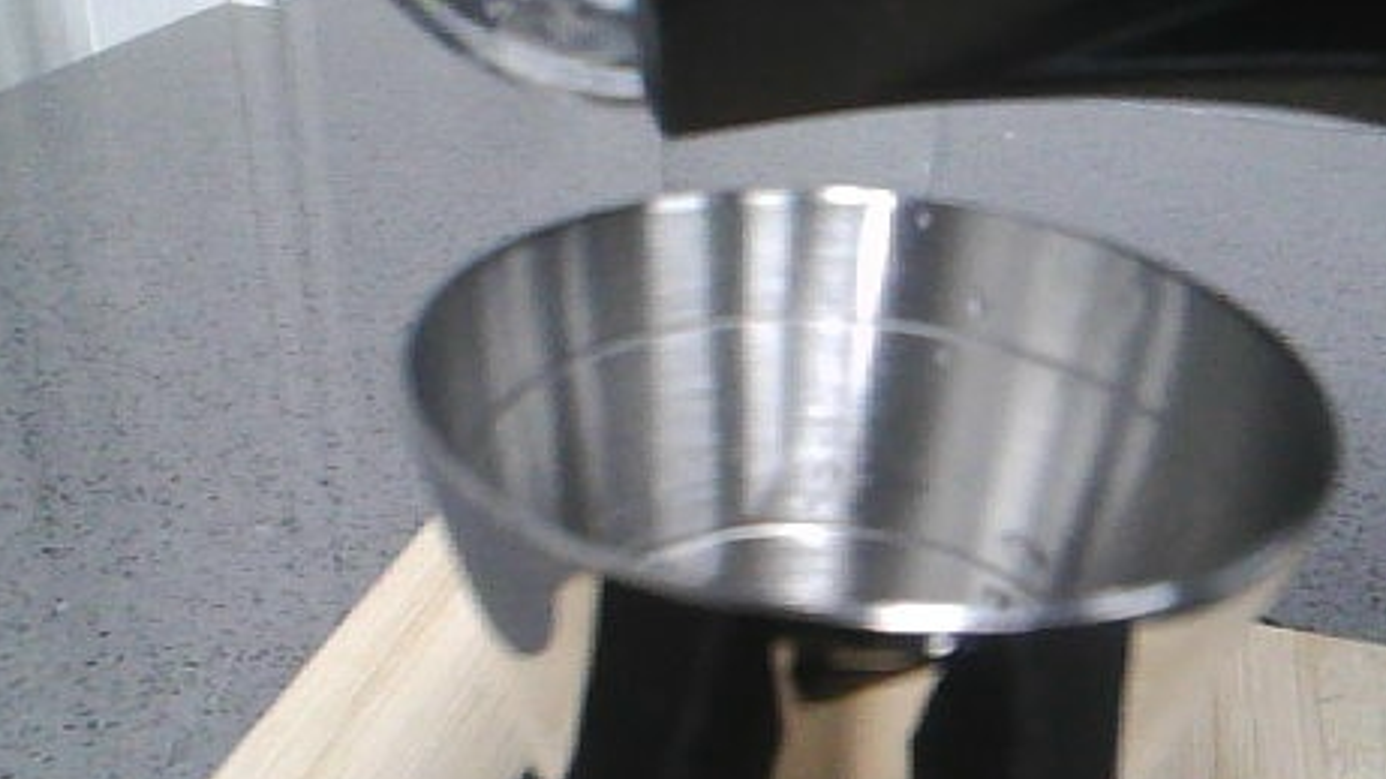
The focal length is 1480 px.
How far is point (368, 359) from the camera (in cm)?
45.1
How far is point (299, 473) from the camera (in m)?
0.39
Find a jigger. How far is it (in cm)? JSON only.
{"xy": [864, 506], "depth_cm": 13.0}
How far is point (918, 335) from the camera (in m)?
0.12
